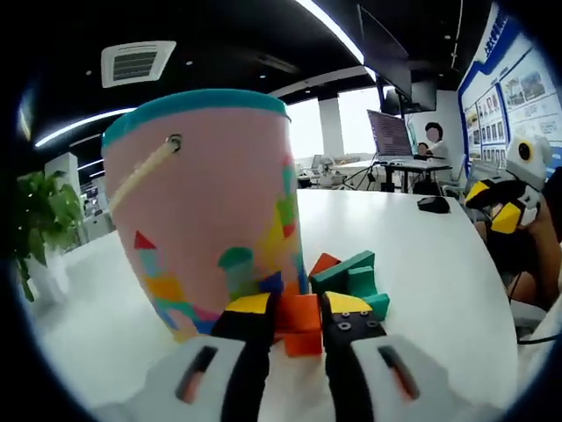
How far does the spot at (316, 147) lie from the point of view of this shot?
Approx. 4.896 m.
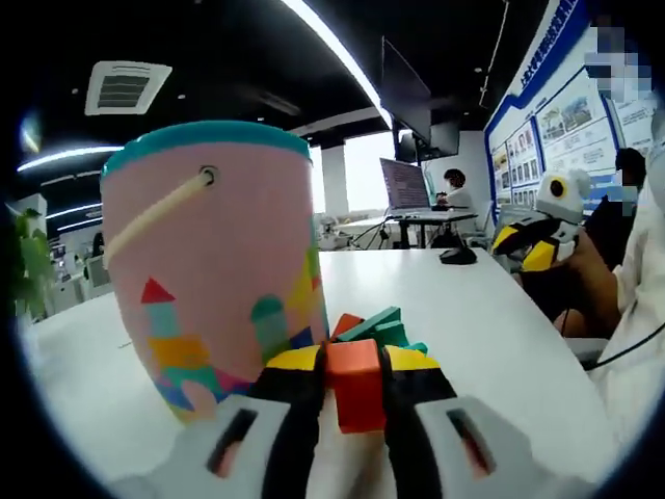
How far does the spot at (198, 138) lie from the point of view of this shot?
Approx. 0.076 m.
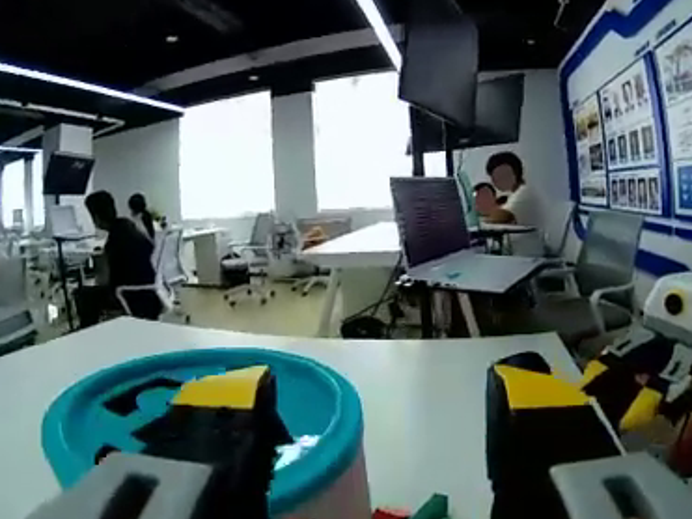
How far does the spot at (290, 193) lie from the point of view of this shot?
Approx. 5.000 m.
